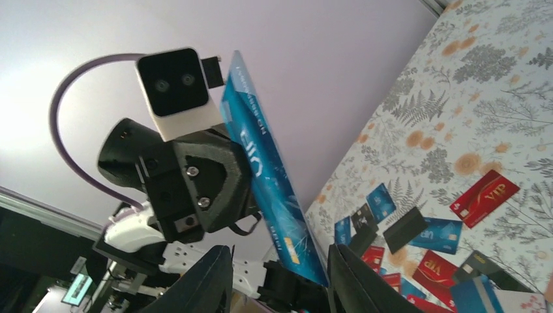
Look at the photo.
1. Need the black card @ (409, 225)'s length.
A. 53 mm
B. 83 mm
B.
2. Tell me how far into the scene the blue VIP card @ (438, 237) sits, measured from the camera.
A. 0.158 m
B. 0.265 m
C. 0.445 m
C.
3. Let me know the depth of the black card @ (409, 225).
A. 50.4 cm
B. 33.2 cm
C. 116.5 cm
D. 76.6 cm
A.
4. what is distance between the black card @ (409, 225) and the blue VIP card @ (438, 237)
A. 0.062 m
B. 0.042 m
A.
